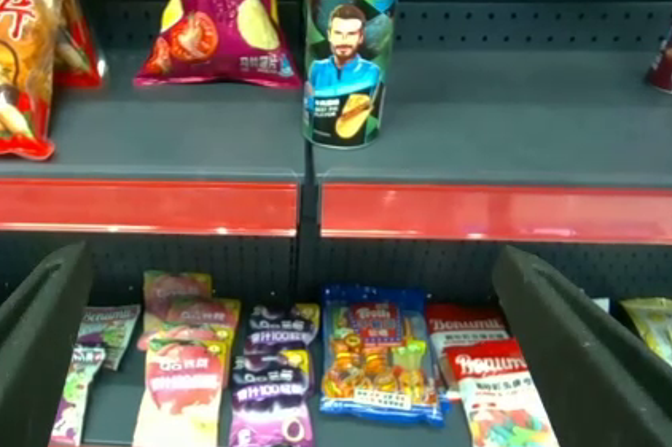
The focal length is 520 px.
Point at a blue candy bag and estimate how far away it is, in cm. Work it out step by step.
Position in the image: (381, 357)
Edges: (324, 354), (428, 356)
Span in pixels = √((428 − 324)² + (356 − 354)²) = 104 px
Real span ≈ 14.9 cm
Depth = focal length × real span / span in pixels = 520 × 14.9 / 104 = 74.5 cm
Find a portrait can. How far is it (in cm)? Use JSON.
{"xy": [351, 78], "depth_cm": 39.2}
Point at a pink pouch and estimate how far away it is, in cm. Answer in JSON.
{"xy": [179, 395], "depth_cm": 70.6}
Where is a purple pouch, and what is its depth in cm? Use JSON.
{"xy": [271, 395], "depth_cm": 71.6}
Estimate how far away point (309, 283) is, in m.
0.859
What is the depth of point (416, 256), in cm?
82.1
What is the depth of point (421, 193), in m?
0.385
